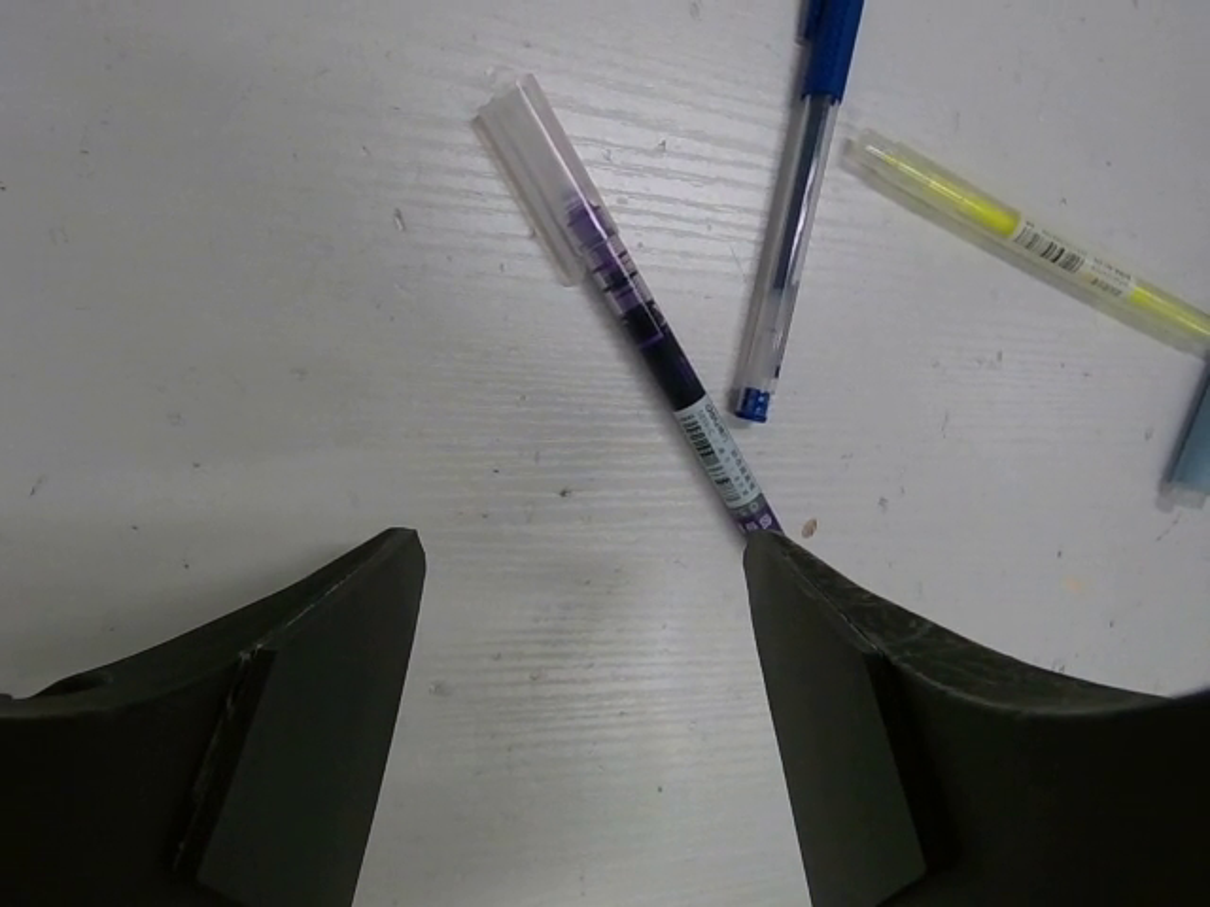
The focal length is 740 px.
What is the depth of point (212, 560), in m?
0.158
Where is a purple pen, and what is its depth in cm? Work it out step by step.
Pixel: (518, 123)
Edges: (502, 96), (744, 532)
Span in pixels = √((744 - 502)² + (532 - 96)²) = 499 px
Physical span ≈ 12.0 cm
Distance = focal length × physical span / span in pixels = 740 × 12.0 / 499 = 17.8 cm
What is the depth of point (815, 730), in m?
0.101
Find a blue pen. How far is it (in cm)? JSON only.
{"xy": [796, 208], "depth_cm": 18.9}
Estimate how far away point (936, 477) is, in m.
0.214
